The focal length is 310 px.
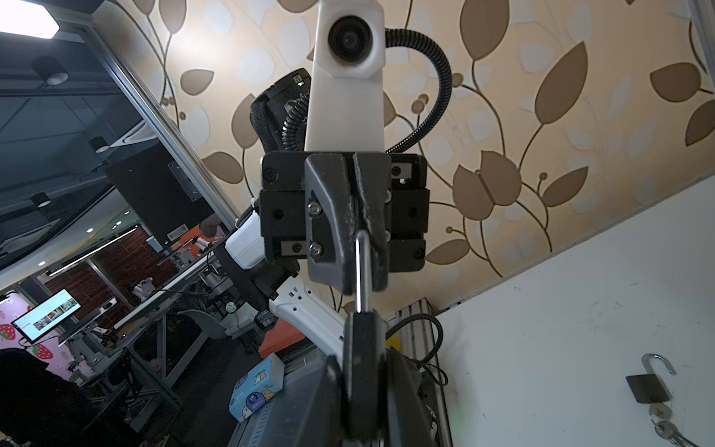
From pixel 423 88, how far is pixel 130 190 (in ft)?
2.450

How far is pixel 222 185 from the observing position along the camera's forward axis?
0.757 metres

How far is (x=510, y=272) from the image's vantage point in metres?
0.757

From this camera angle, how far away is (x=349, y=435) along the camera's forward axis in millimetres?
69

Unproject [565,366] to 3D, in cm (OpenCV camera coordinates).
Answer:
(31.6, 20.1, 47.5)

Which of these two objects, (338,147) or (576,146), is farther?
(576,146)

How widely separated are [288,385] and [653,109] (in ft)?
3.420

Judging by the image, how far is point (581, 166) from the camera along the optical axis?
64.8 centimetres

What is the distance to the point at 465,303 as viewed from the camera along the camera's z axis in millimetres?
704

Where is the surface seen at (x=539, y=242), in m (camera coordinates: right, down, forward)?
(0.432, 0.039, 0.721)

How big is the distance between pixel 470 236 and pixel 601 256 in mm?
251

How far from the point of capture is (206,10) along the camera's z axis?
0.616 metres

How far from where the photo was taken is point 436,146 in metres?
0.666

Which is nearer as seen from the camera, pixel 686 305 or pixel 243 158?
pixel 686 305

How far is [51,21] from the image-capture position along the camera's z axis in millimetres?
532

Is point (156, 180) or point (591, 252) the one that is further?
point (156, 180)

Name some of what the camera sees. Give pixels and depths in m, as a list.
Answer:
- shackle (360, 263): 0.102 m

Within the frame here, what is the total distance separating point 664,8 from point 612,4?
95mm
